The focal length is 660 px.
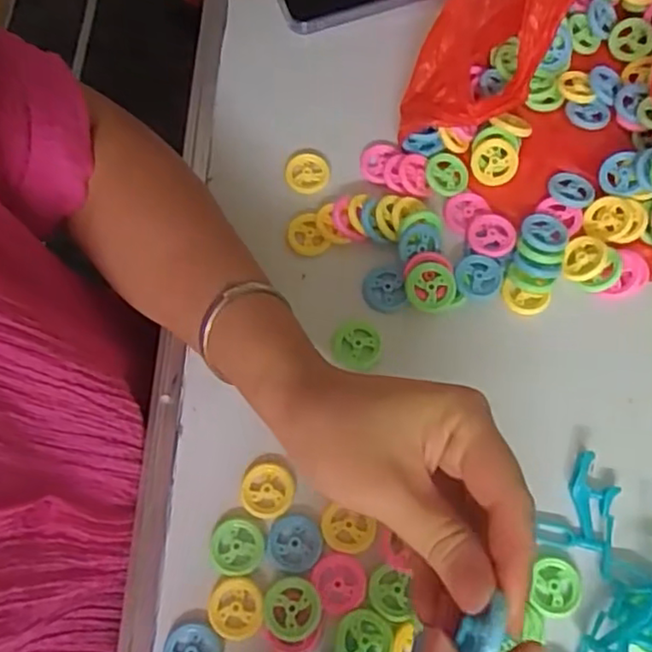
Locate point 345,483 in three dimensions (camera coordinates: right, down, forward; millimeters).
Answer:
(8, 62, 260)

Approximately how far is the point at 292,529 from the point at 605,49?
0.39 meters

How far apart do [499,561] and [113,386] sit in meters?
0.22

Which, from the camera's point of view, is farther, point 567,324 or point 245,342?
point 567,324

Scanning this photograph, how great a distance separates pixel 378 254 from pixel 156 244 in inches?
5.40

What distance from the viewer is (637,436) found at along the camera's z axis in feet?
1.21

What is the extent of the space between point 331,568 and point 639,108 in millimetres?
350

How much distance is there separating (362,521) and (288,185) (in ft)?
0.72

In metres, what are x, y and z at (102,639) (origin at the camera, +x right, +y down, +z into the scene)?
(-0.125, 0.176, 0.368)

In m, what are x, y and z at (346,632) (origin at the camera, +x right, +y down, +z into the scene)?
(0.011, 0.155, 0.331)

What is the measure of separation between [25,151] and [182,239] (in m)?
0.09

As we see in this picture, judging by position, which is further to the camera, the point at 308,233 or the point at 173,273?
the point at 308,233

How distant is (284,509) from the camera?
0.36 m

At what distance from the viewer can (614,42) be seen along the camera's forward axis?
46.3 centimetres

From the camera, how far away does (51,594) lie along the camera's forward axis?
323mm

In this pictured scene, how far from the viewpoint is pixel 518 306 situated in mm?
398

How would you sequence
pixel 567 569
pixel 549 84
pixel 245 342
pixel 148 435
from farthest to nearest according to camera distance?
pixel 549 84 > pixel 148 435 > pixel 567 569 > pixel 245 342

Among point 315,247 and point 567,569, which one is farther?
point 315,247

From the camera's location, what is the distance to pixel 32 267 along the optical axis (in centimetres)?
33.4

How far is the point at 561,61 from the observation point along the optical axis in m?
0.46

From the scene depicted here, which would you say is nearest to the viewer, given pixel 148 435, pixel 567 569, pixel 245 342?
pixel 245 342

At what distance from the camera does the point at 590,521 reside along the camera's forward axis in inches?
13.80

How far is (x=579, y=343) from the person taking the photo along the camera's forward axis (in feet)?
1.28
